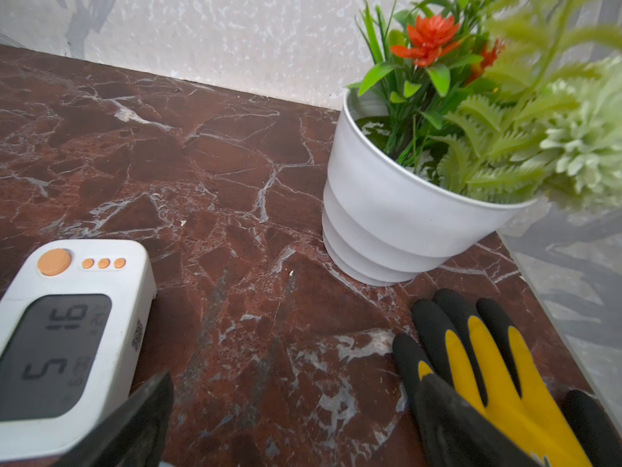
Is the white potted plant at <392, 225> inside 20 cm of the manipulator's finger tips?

yes

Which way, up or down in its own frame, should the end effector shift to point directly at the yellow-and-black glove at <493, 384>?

In the gripper's own frame, the vertical direction toward the yellow-and-black glove at <493, 384> is down.

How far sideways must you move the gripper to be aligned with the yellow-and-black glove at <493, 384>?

Seen from the wrist camera, the yellow-and-black glove at <493, 384> is offset from the fingertips by 0.129 m right.

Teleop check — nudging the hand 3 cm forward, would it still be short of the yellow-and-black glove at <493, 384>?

yes

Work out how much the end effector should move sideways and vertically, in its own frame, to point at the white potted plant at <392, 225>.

Aligning the claw with the white potted plant at <392, 225> in gripper coordinates takes 0.058 m right and 0.023 m up.

